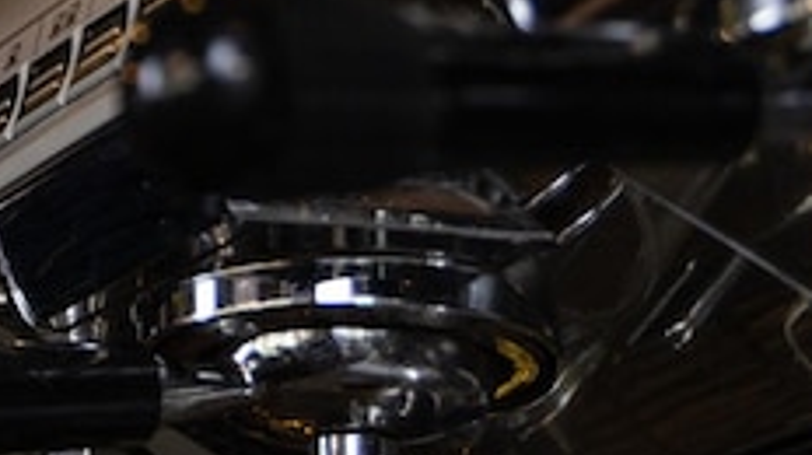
Query: The machine lever @ 421,96 — how wide is it in reality, in m? Answer in JSON.
Result: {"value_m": 0.035}
Query: What depth would a depth sensor at the camera report for the machine lever @ 421,96, in m? Answer in JSON.
Result: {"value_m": 1.174}
